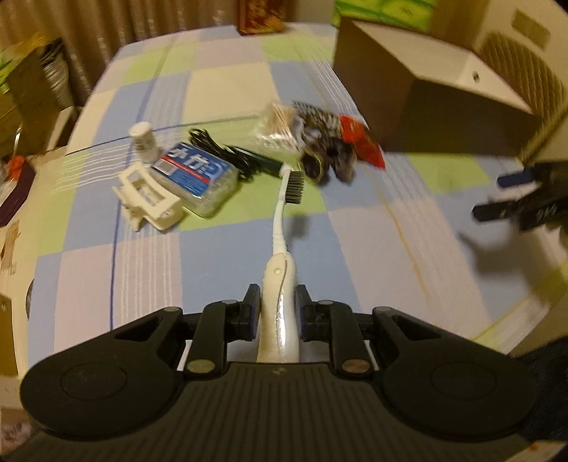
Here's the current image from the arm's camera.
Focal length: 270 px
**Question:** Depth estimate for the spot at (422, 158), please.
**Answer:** 318mm or so.

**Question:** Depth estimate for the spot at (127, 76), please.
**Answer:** 405mm or so.

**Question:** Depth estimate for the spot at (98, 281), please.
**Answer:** 207mm or so.

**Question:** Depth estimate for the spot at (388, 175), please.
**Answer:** 295mm or so.

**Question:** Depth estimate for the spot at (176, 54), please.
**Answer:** 450mm or so.

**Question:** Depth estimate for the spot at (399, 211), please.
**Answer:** 267mm or so.

